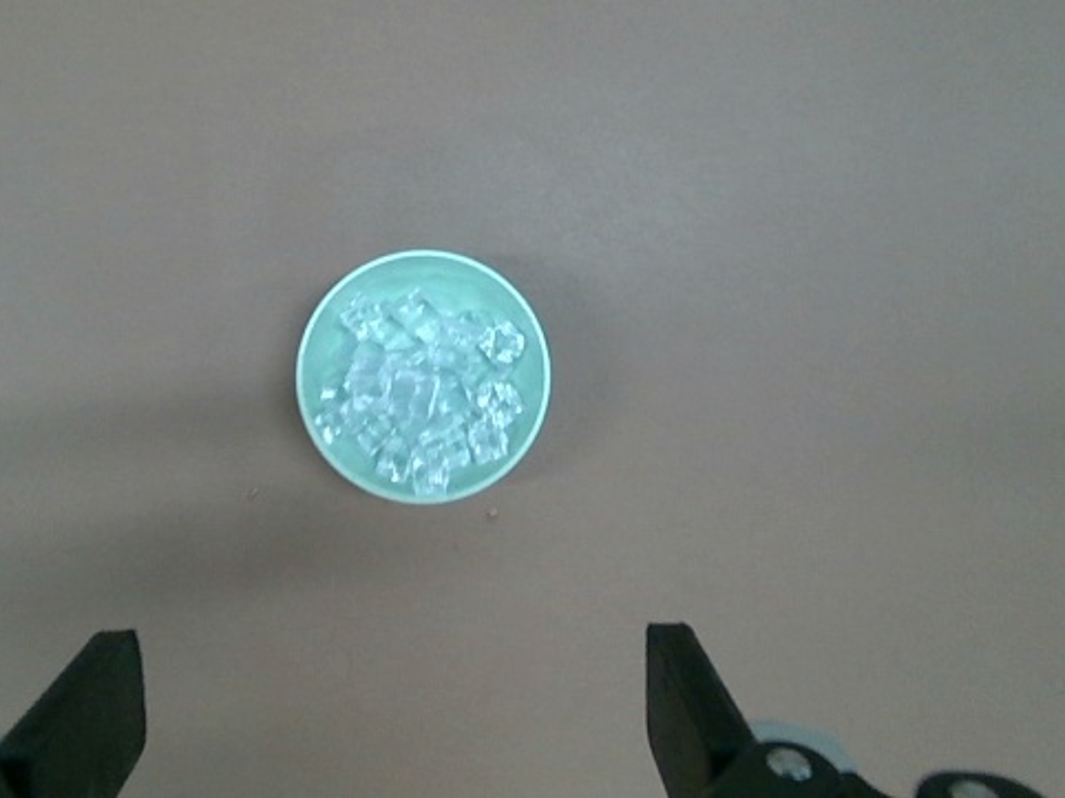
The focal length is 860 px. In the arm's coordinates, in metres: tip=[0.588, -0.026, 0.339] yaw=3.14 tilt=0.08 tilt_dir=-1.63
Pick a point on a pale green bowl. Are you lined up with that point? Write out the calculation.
Pale green bowl: at (458, 284)
Spot straight below the gripper: (424, 419)
Offset right in the image ≈ 0.020 m
Offset up in the image ≈ 0.075 m
Image right, in the arm's axes = (cos(yaw), sin(yaw)) = (cos(3.14), sin(3.14)) = (-1.000, 0.002)
Image up, in the arm's axes = (-sin(yaw), cos(yaw)) = (-0.002, -1.000)
Move = offset right · image right + offset up · image up = 0.020 · (-1.000, 0.002) + 0.075 · (-0.002, -1.000) = (-0.020, -0.075) m
New position = tip + move = (0.588, -0.026) + (-0.020, -0.075) = (0.568, -0.101) m
Distance to move = √((-0.020)² + (-0.075)²) = 0.078 m
Lined up (within 0.02 m)? 0.078 ≥ 0.02, so no
